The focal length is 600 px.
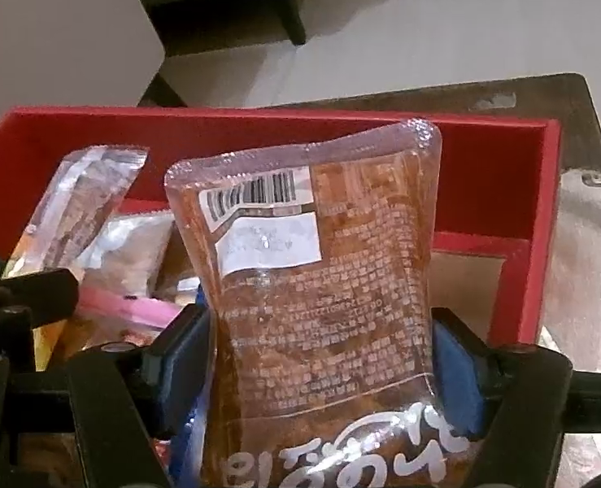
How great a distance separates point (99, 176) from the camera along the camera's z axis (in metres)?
0.243

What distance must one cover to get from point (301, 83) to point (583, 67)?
38.8cm

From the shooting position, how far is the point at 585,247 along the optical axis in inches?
9.57

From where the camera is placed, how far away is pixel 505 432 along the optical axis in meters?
0.072

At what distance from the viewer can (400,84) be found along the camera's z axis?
775mm

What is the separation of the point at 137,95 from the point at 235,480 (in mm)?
662

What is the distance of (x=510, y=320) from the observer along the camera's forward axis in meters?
0.229

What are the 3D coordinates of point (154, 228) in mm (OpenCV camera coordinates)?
(-71, -7, 290)

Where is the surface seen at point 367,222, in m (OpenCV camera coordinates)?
(0.016, -0.005, 0.148)

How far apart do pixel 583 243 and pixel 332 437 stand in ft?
0.553

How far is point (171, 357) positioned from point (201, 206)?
2.33 inches

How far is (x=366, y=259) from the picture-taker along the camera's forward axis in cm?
14.4

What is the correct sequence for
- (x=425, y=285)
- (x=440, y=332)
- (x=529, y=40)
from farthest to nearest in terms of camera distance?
(x=529, y=40)
(x=425, y=285)
(x=440, y=332)

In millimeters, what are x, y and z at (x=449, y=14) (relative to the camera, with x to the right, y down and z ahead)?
(223, -341, 844)

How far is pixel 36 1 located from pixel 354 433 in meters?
0.568

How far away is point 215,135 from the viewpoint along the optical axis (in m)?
0.264

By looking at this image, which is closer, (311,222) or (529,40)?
(311,222)

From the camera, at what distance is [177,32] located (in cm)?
100.1

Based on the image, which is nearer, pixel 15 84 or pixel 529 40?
pixel 15 84

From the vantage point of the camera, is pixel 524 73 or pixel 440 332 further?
pixel 524 73

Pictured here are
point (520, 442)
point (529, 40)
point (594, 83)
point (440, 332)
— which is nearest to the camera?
point (520, 442)

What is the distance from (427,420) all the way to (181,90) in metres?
0.846

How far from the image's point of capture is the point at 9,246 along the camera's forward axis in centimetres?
31.8
